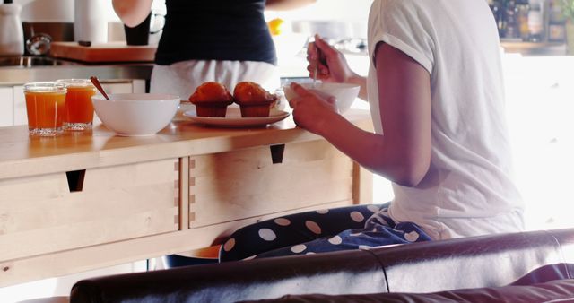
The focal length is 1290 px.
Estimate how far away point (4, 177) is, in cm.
214.0
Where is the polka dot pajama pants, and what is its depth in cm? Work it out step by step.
Position in the image: (320, 233)
Endpoints: (221, 246), (415, 224)
Size in the image = √((415 − 221)² + (246 − 224)²) = 195 px
True size ≈ 36.6 cm
Depth = focal length × true size / size in the image = 1290 × 36.6 / 195 = 242.1 cm
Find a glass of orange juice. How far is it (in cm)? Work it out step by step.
Position in the image: (45, 108)
Endpoints: (45, 82), (45, 135)
Size in the image = 135 − 82 = 53 px
True size ≈ 9.6 cm
Depth = focal length × true size / size in the image = 1290 × 9.6 / 53 = 233.7 cm
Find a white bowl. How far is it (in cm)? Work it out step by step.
Position in the image: (135, 112)
Endpoints: (96, 112), (177, 110)
Size in the image = √((177 − 96)² + (112 − 110)²) = 81 px
True size ≈ 14.7 cm
Depth = focal length × true size / size in the image = 1290 × 14.7 / 81 = 234.1 cm
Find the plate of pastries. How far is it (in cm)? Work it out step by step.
Position in the image: (234, 116)
Endpoints: (189, 101), (288, 113)
Size in the image = √((288 − 189)² + (113 − 101)²) = 100 px
True size ≈ 19.3 cm
Depth = focal length × true size / size in the image = 1290 × 19.3 / 100 = 249.0 cm
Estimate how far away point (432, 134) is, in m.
2.338
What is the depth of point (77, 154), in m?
2.215
